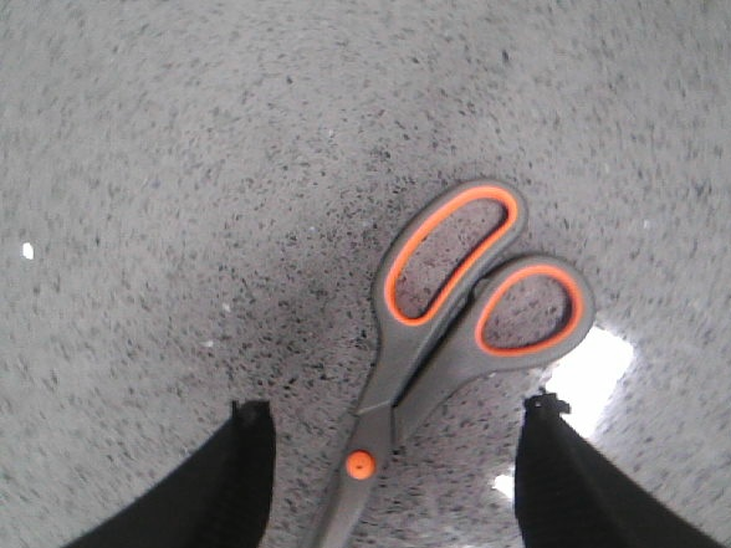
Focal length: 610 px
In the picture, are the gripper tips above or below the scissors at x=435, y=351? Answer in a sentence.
In the picture, the gripper tips are below the scissors at x=435, y=351.

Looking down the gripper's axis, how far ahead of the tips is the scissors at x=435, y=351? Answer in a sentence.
Depth-wise, along the approach, the scissors at x=435, y=351 lie in front of the fingers by 11.3 centimeters.

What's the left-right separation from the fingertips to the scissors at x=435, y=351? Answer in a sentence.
To line the gripper up with the scissors at x=435, y=351, it needs to move 1.6 centimeters to the right.

